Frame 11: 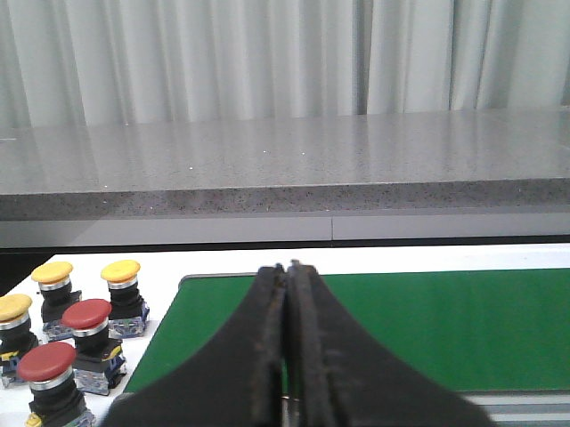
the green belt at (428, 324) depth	339 millimeters
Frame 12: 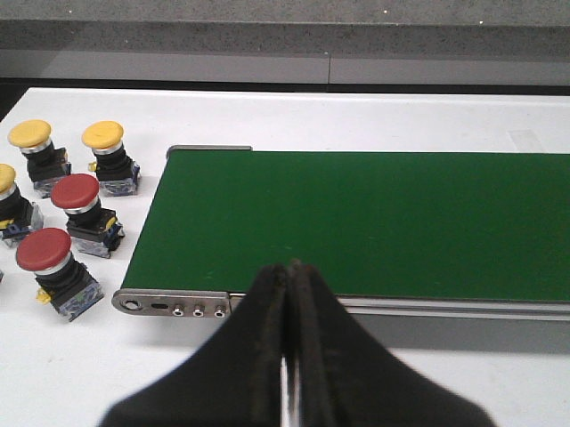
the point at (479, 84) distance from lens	574 millimeters
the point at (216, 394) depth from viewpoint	62 millimeters
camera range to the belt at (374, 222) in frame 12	340 millimeters
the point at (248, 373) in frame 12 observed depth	67 millimeters
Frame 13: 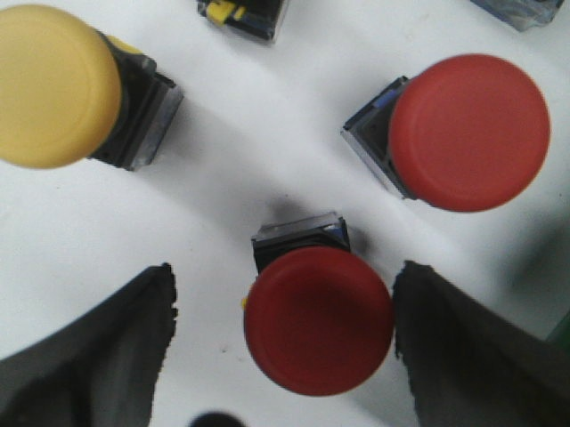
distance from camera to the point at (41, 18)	100 millimeters
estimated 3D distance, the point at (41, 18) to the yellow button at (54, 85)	15 millimeters
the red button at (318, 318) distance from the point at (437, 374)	29 millimeters
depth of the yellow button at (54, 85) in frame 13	101 millimeters
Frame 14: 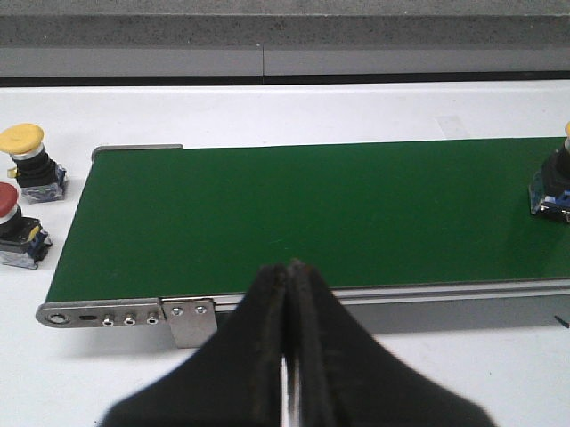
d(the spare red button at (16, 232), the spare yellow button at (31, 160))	74 millimeters
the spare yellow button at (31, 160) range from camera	396 millimeters
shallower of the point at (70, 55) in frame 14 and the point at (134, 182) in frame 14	the point at (134, 182) in frame 14
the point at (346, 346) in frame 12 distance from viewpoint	75 millimeters
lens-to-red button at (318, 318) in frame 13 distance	108 millimeters
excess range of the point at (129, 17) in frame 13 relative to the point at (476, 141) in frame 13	69 millimeters
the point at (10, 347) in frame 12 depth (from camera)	346 millimeters
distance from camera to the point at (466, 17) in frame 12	520 millimeters
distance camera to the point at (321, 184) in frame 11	599 millimeters
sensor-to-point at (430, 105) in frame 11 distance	1194 millimeters
